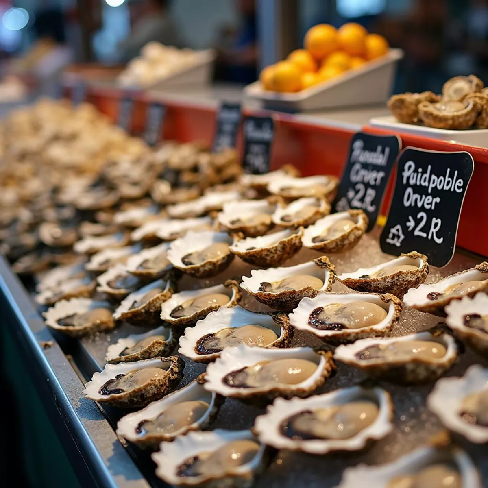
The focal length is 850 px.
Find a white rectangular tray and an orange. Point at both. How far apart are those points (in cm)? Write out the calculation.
White rectangular tray: pixel (336, 88), depth ≈ 162.4 cm
Orange: pixel (321, 40), depth ≈ 166.6 cm
Offset in the image plane ≈ 10.6 cm
Depth offset = 166.6 - 162.4 = 4.2 cm
Straight-line distance = √(offset in the image plane² + depth offset²) = √(10.6² + 4.2²) = 11.4 cm
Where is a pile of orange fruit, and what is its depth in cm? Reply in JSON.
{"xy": [323, 57], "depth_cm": 170.5}
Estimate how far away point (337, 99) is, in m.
1.634
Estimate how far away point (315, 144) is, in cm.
153.3
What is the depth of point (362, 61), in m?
1.698
